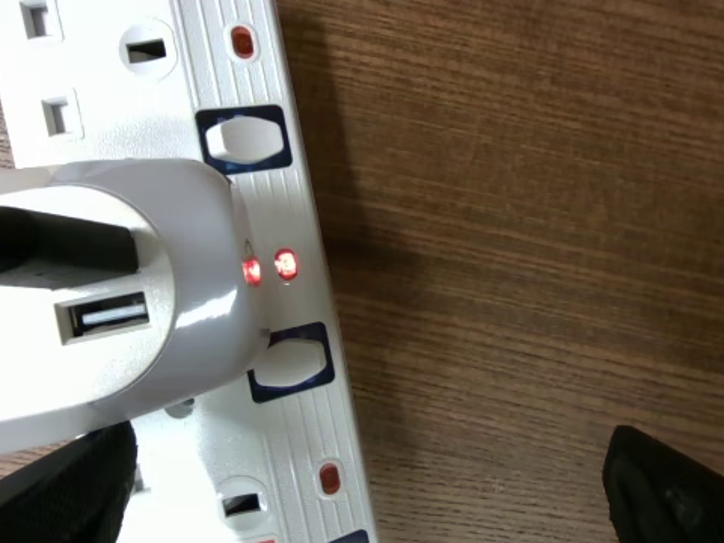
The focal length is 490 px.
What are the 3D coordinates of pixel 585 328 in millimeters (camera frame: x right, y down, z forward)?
(65, 17, 141)

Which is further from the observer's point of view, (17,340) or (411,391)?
(411,391)

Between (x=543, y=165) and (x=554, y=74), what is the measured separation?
2.6 centimetres

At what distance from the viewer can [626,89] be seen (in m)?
0.139

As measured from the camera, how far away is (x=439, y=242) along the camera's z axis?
0.139 meters

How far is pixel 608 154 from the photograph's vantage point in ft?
0.459

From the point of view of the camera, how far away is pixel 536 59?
13.9 centimetres

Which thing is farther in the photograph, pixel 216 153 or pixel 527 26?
pixel 527 26

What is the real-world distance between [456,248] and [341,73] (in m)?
0.059

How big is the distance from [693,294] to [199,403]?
0.459 ft

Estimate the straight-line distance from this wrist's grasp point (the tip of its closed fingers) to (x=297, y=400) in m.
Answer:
0.027

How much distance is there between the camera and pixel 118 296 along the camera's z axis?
3.15 inches

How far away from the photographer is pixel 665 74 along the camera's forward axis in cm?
14.0

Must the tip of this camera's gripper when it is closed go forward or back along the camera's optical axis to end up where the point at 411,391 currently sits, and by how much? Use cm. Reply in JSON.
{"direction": "forward", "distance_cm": 4.5}

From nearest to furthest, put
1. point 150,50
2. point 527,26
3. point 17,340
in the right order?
point 17,340, point 150,50, point 527,26

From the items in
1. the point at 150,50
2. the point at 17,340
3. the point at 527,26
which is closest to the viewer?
the point at 17,340

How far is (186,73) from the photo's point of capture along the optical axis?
11.2 cm

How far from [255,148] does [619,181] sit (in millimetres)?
103

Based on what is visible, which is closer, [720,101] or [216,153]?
[216,153]

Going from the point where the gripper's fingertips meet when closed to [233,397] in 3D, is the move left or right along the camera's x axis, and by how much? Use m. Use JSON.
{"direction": "left", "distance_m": 0.031}

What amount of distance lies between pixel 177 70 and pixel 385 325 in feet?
0.272

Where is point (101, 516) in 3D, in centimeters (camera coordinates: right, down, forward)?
(-4.5, 4.2, 8.5)

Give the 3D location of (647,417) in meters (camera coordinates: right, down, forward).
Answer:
(0.085, 0.043, 0.142)

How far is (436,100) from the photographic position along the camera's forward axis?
0.453 ft

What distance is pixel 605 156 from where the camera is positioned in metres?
0.140

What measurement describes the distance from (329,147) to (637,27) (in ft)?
0.315

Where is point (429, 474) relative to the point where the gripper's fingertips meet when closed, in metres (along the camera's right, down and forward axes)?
(0.018, 0.024, 0.046)
